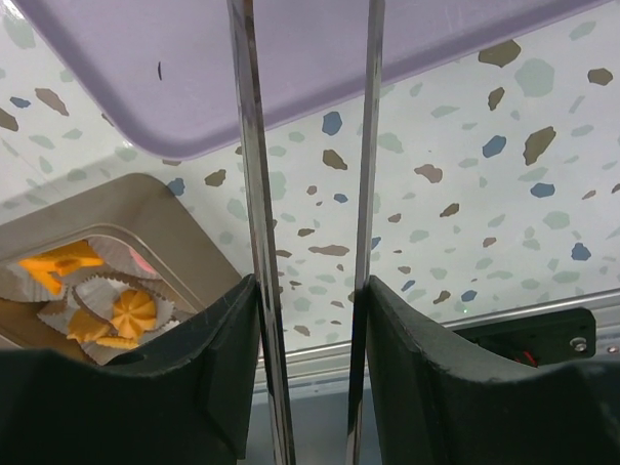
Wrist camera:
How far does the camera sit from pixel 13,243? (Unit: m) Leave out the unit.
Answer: 0.280
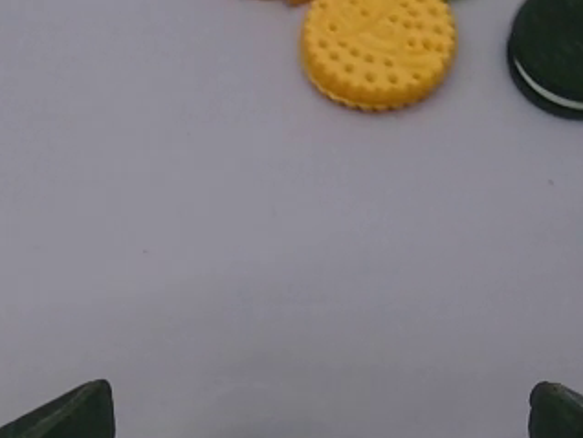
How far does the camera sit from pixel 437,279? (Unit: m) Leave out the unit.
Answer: 0.200
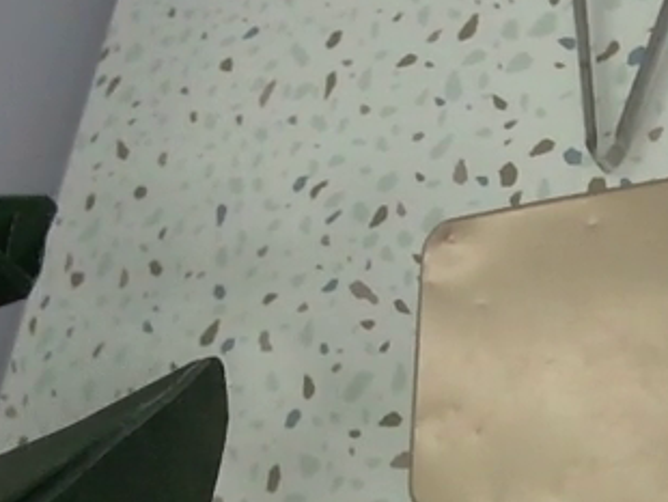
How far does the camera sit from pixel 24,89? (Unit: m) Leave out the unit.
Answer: 0.976
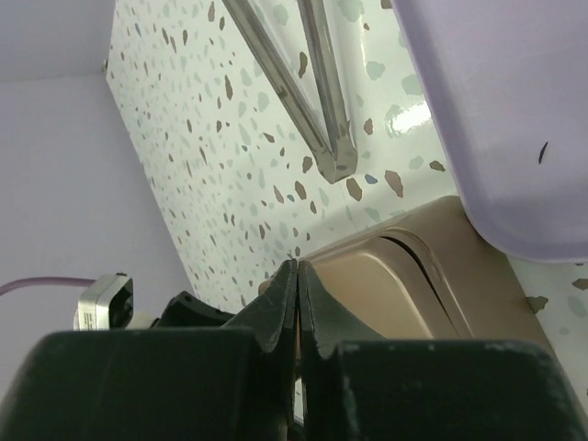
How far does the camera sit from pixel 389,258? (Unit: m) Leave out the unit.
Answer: 0.170
